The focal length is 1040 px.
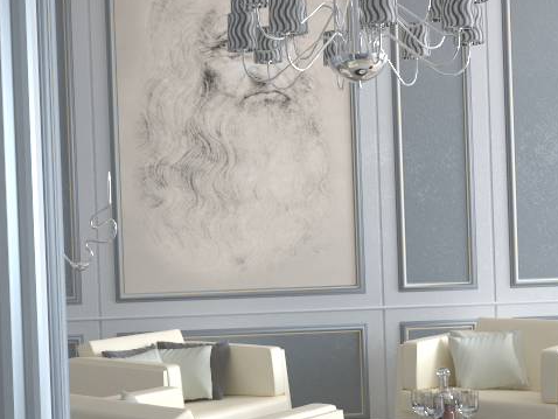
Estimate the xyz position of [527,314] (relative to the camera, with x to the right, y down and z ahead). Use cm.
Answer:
(129, 55, 551)

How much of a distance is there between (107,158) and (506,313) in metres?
2.22

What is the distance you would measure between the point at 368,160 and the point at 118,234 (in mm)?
1348

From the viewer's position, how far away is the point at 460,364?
15.8 ft

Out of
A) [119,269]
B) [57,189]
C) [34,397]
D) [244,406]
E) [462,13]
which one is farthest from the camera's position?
[119,269]

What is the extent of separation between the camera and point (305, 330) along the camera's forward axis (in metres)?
5.36

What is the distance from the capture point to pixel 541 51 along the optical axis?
554 centimetres

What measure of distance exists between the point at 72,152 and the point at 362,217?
1.53 m

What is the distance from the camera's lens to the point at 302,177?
212 inches

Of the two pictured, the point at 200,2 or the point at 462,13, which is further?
the point at 200,2

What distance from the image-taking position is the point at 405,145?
17.9 ft

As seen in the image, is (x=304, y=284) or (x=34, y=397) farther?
(x=304, y=284)

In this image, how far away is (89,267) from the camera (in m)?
5.26

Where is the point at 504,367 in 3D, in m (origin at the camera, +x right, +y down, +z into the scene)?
(1.03, 0.73, 4.83)

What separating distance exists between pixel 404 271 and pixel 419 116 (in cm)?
81

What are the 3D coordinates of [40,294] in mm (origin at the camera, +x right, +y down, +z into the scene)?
(-393, 140, 1680)

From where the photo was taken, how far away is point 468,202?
5.48m

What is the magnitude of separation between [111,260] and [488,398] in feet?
6.54

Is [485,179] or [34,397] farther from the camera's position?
[485,179]

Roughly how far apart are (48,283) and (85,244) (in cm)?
306

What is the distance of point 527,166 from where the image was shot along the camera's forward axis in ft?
18.1

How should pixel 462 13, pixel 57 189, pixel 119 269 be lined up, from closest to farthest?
1. pixel 57 189
2. pixel 462 13
3. pixel 119 269

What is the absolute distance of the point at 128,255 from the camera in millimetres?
5283
